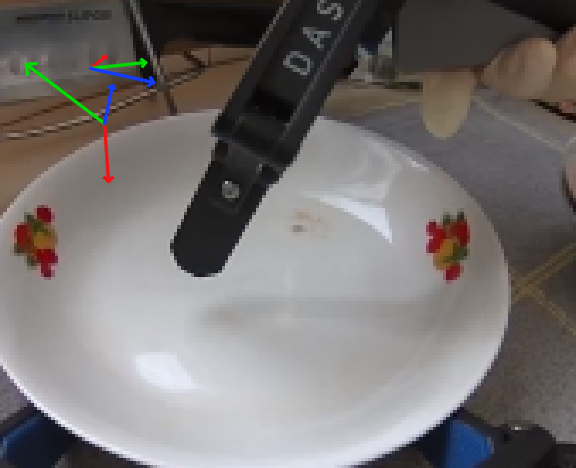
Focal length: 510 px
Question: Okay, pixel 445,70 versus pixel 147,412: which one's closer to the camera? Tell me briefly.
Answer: Pixel 147,412, it seems.

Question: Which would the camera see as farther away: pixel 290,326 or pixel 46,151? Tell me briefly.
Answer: Pixel 46,151 is deeper.

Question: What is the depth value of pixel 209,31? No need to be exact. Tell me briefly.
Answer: Roughly 246 millimetres.

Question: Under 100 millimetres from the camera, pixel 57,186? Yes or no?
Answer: no

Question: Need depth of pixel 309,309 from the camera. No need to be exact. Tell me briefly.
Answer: Close to 172 millimetres.

